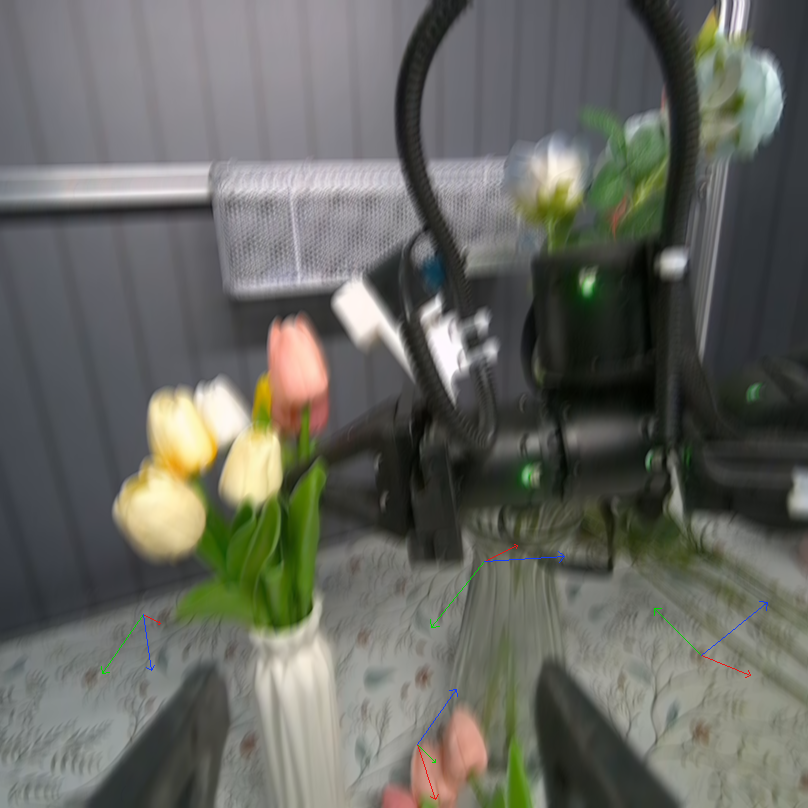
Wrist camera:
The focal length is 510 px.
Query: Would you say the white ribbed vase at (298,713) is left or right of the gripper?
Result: Going by the photo, left.
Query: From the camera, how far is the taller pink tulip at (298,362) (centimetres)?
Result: Looks like 29.7 cm.
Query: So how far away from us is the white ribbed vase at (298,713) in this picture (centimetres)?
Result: That's 33.8 cm.
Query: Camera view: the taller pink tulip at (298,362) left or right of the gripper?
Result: Looks like left.
